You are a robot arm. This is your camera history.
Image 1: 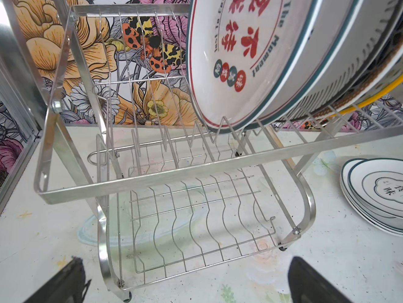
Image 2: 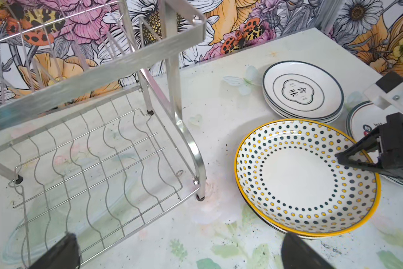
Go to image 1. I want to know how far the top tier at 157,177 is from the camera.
Around 12 cm.
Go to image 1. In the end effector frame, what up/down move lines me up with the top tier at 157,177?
Jog 2 cm up.
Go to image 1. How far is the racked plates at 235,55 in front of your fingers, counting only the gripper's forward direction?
16 cm ahead.
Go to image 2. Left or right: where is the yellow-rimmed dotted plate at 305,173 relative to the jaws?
Looks like right.
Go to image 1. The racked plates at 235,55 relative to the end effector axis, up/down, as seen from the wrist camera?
Go 8 cm up.
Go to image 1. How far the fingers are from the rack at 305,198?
Close to 30 cm.
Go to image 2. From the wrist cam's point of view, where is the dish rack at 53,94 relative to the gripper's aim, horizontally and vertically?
6 cm left and 6 cm up, then it's aligned.
